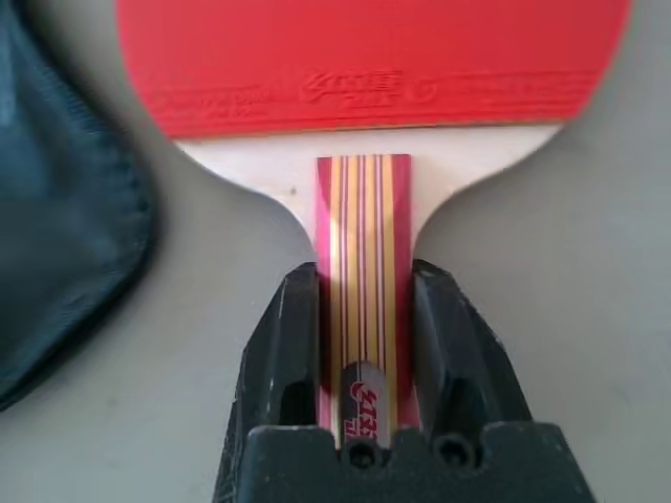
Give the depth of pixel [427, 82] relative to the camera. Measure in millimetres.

109 mm or so.

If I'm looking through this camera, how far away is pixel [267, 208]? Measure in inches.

Around 5.2 in.

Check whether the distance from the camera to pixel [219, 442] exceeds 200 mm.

Nope

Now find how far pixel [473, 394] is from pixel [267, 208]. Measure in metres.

0.083 m

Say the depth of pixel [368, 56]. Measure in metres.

Looks like 0.109 m.

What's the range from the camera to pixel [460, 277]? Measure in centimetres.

Close to 12.2 cm.

